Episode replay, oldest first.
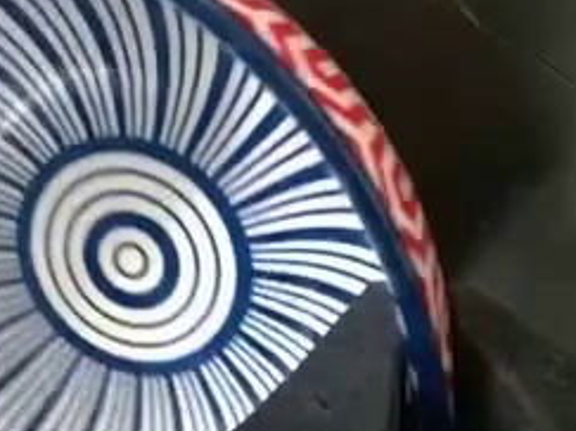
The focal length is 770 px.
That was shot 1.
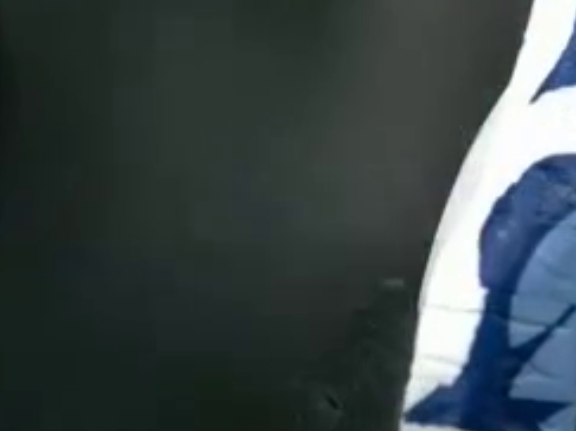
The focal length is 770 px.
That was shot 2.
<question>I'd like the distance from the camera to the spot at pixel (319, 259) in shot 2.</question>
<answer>34.3 cm.</answer>
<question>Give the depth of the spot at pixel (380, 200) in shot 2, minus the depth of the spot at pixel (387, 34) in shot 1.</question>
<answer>22.0 cm.</answer>
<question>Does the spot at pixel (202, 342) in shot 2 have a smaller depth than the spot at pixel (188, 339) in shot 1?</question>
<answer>Nope.</answer>
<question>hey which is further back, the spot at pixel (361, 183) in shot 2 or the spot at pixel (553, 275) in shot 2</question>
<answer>The spot at pixel (361, 183) in shot 2.</answer>
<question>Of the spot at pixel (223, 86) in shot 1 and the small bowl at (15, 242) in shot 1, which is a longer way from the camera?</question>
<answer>The small bowl at (15, 242) in shot 1.</answer>
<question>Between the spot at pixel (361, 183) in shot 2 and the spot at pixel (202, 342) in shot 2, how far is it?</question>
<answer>9.9 cm.</answer>
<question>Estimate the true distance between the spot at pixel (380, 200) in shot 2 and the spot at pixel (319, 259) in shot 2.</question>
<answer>4.0 cm.</answer>
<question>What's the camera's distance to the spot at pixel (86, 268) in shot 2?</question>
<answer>33.6 cm.</answer>
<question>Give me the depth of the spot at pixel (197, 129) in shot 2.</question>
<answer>35.2 cm.</answer>
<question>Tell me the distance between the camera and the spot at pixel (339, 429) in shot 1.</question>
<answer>6.5 cm.</answer>
